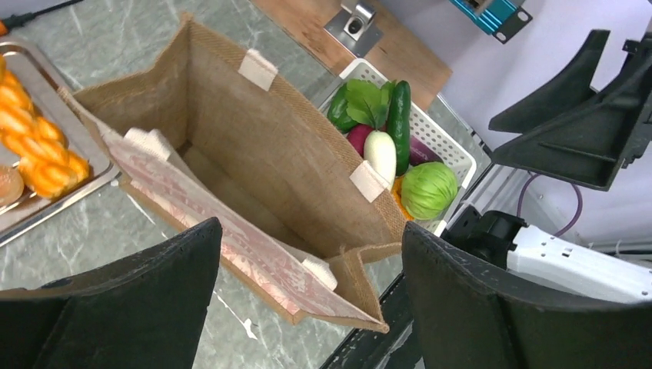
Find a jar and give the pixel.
No jar in view, so I can't say.
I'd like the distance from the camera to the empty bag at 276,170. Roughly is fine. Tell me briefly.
The camera is 0.46 metres from the empty bag at 276,170.
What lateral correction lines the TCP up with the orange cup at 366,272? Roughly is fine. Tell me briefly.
I can't spot any orange cup.
